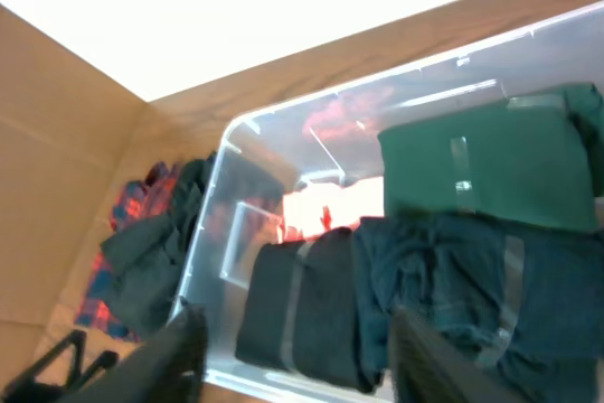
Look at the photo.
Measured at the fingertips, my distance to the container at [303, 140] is 339 millimeters.
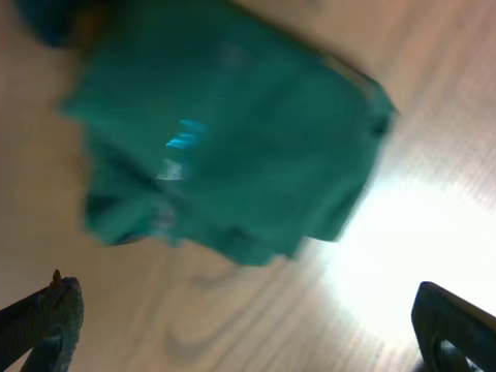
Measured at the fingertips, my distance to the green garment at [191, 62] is 140 millimeters.
